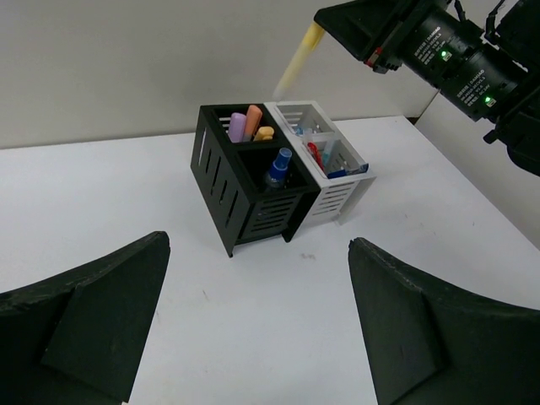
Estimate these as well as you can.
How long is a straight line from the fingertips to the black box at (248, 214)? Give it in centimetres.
27.0cm

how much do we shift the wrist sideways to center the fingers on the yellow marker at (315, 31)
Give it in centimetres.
right by 5.7cm

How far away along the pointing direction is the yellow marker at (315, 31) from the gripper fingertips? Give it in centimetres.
31.9cm

